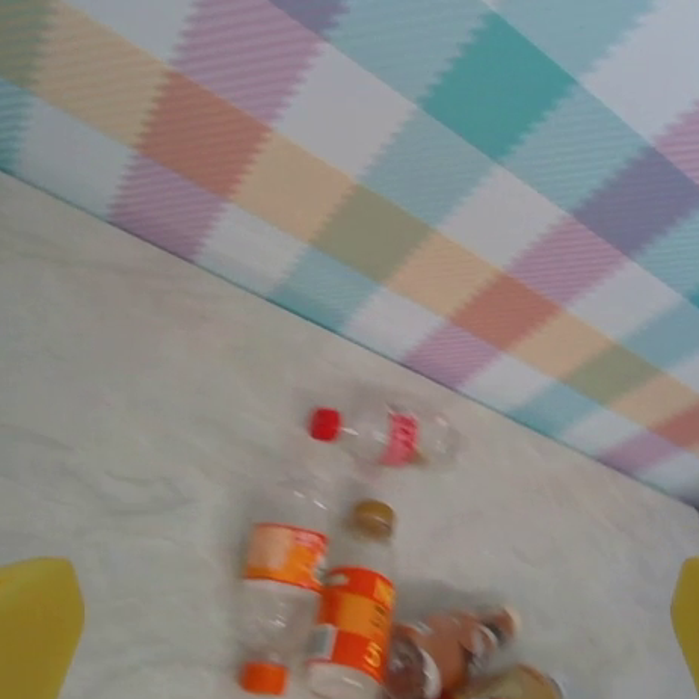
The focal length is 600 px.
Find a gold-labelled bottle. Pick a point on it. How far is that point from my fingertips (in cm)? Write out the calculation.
Where the fingertips would meet: pixel (376, 588), depth ≈ 9.3 cm
Gold-labelled bottle: pixel (352, 633), depth ≈ 42.2 cm
Forward = object depth - fingertip depth = 42.2 - 9.3 = 32.9 cm
Right of the fingertips ≈ -1.5 cm
Down from the fingertips ≈ 15.7 cm
Distance = √(forward² + right² + down²) = √(32.9² + (-1.5)² + 15.7²) = 36.5 cm
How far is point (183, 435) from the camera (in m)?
0.49
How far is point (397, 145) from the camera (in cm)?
50.0
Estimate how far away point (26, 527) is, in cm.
39.0
